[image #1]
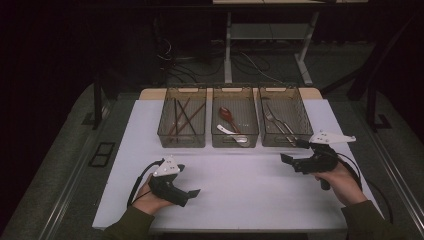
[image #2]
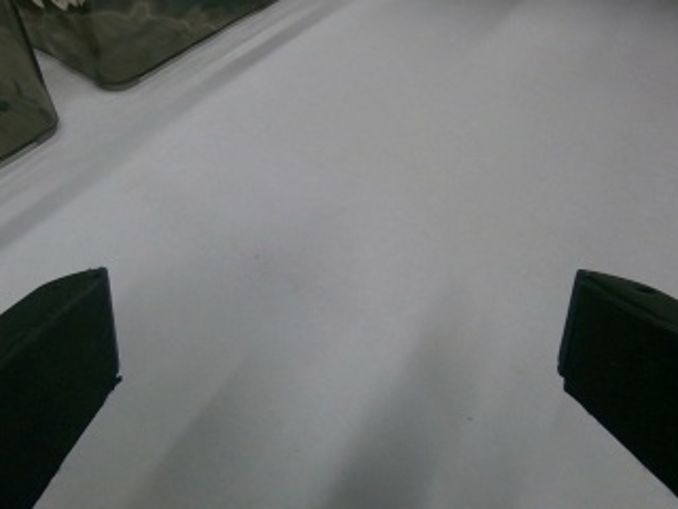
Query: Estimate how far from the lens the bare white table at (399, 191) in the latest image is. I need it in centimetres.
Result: 18.2 centimetres from the camera.
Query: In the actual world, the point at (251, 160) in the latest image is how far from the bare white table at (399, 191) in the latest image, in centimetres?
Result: Roughly 5.9 centimetres.
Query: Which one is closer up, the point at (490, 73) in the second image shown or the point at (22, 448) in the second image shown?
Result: Closer: the point at (22, 448) in the second image shown
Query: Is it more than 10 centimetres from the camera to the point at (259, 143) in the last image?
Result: yep
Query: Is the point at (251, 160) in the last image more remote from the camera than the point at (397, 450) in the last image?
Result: yep
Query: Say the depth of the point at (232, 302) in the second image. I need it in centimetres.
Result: Somewhere near 14.1 centimetres.
